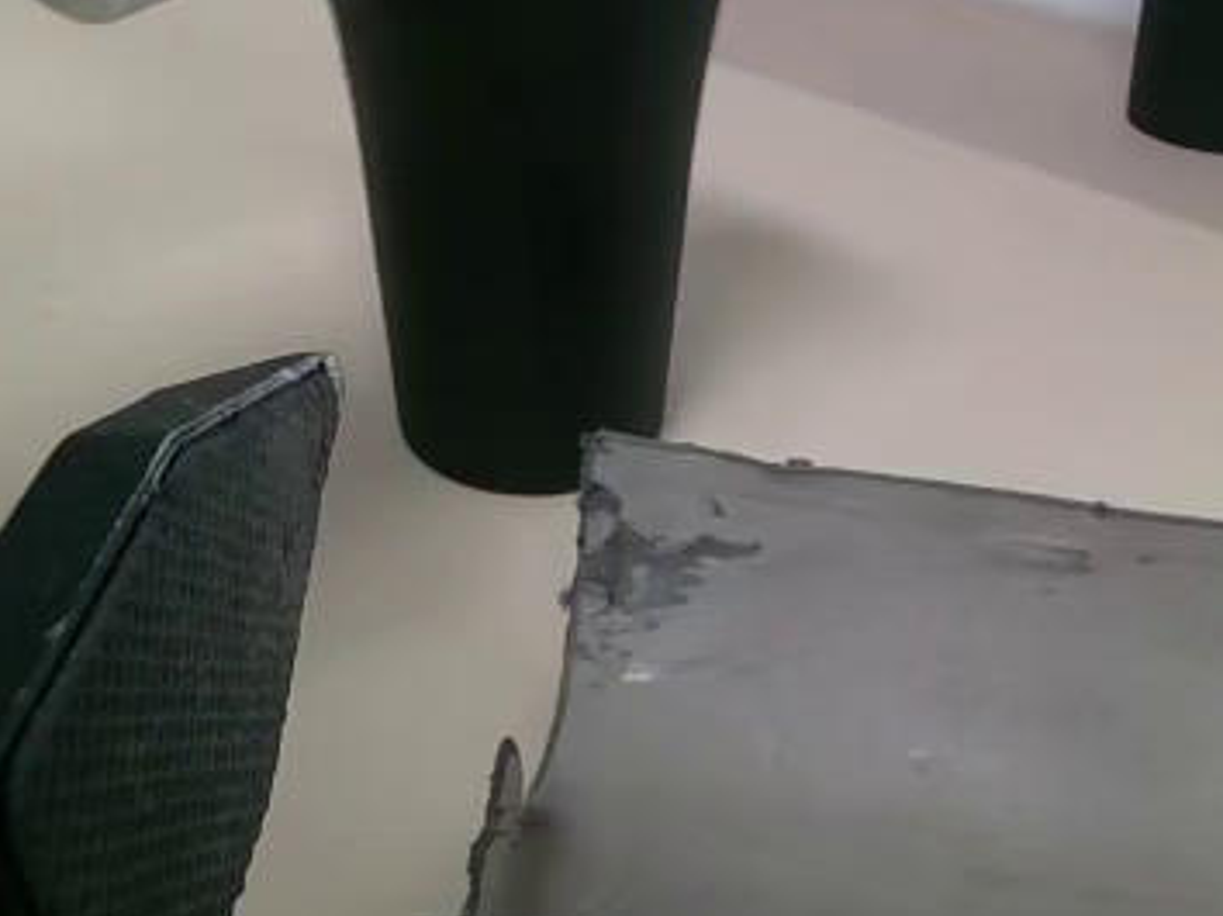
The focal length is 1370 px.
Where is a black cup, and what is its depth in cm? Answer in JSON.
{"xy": [519, 153], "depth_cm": 23.2}
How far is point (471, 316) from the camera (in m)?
0.26
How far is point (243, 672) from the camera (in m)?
0.08
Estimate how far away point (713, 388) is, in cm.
32.5
